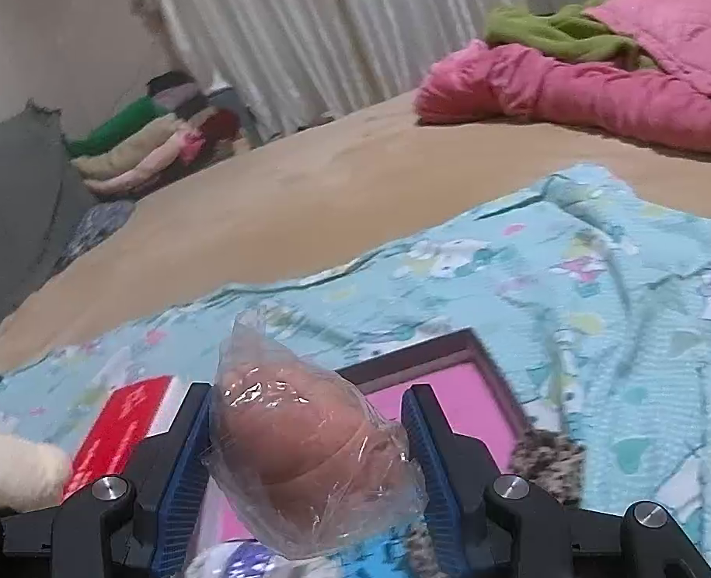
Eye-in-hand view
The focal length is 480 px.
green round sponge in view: No
